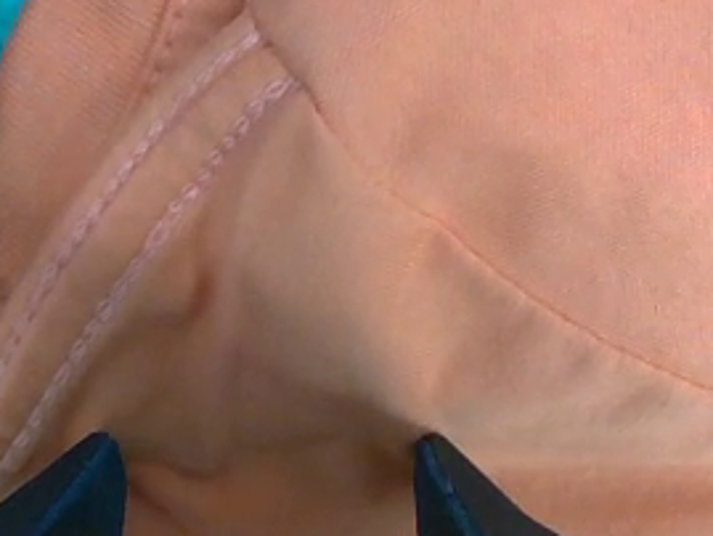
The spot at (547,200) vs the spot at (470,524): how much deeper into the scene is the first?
About 3.6 cm further away.
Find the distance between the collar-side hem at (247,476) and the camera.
I'd say 15.3 cm.
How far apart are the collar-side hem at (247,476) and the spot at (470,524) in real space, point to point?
roughly 5.6 cm
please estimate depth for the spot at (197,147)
Its depth is about 13.7 cm.
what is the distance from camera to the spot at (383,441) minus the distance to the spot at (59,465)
Just about 2.6 cm.
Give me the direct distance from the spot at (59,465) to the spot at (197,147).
Around 4.5 cm, point to point.
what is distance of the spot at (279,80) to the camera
Close to 13.6 cm.
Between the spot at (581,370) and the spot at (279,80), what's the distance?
Close to 5.7 cm.
